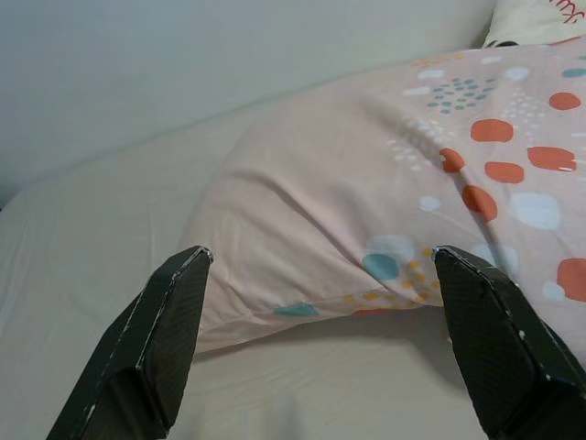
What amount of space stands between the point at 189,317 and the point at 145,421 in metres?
0.025

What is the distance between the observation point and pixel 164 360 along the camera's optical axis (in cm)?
7.4

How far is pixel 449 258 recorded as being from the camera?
10.5 cm

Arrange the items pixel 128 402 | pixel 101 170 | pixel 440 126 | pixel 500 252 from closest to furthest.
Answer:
1. pixel 128 402
2. pixel 500 252
3. pixel 440 126
4. pixel 101 170

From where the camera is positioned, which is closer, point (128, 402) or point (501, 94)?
point (128, 402)

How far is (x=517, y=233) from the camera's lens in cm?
23.0

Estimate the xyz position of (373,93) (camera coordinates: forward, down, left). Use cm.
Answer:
(36.1, -11.9, -7.6)

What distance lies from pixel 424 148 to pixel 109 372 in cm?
27.1

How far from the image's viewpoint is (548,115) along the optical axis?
0.938 ft

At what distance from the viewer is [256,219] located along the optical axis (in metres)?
0.319

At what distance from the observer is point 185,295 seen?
8.7 centimetres

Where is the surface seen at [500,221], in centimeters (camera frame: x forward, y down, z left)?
(23.5, 0.2, -13.0)

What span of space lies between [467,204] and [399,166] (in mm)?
61

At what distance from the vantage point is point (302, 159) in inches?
13.28

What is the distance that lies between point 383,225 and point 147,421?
0.734ft

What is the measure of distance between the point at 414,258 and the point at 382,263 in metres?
0.023

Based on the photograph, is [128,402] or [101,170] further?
[101,170]

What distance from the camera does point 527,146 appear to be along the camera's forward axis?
10.62 inches

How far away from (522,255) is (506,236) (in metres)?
0.014

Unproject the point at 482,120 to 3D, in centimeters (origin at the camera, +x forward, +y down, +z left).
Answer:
(29.3, -7.6, -14.9)

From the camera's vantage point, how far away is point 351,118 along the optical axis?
350mm

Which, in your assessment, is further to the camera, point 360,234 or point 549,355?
point 360,234

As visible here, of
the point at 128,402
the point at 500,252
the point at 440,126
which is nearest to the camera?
the point at 128,402
